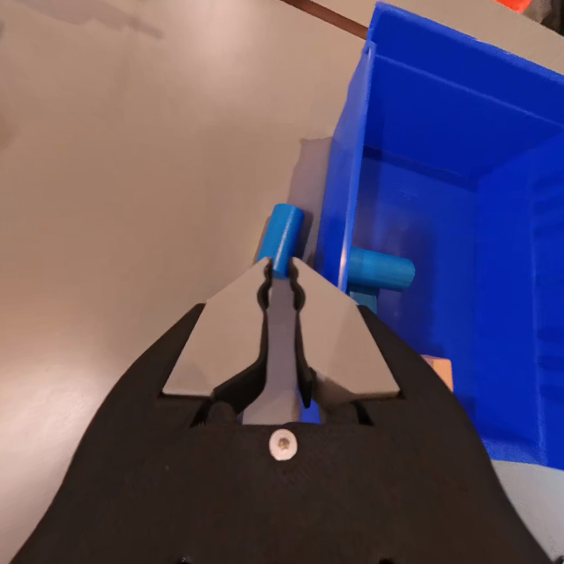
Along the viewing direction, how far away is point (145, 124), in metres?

About 0.222 metres from the camera.

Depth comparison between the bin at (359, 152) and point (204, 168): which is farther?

The farther one is point (204, 168).

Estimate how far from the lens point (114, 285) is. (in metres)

Roughly 0.196 metres.

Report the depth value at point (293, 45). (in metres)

0.268 metres or so.

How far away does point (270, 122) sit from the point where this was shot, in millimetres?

Maybe 248 millimetres.

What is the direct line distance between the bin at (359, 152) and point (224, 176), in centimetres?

Straight line: 14.0 centimetres.

